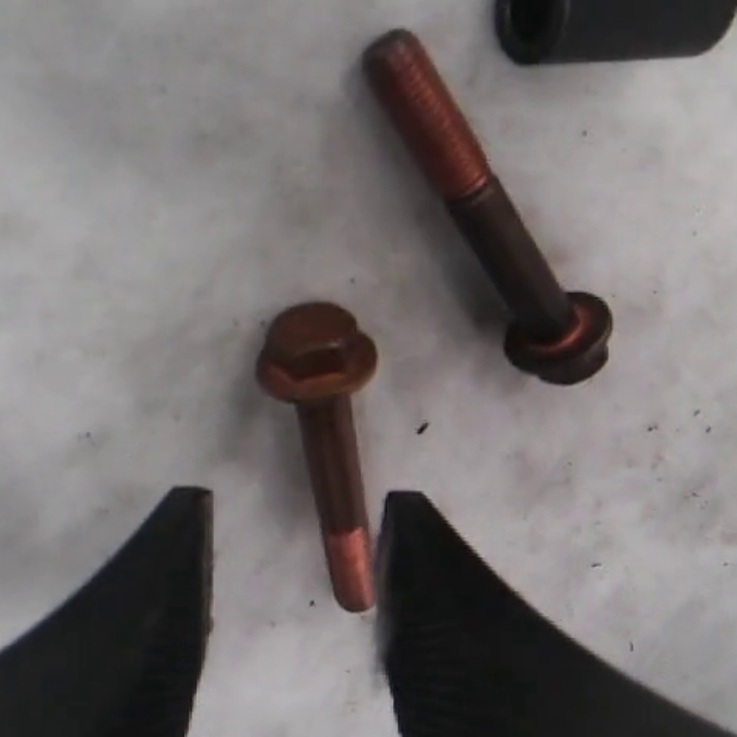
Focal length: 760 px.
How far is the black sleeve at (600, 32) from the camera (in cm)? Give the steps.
Real size ≈ 3.7 cm
Edges: (496, 32), (726, 32)
Size in the image = 726 - 496 = 230 px
Depth = focal length · real size / size in the image = 760 · 3.7 / 230 = 12.2 cm
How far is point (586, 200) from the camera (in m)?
0.151
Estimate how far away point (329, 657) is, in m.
0.179
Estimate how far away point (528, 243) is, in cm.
13.7
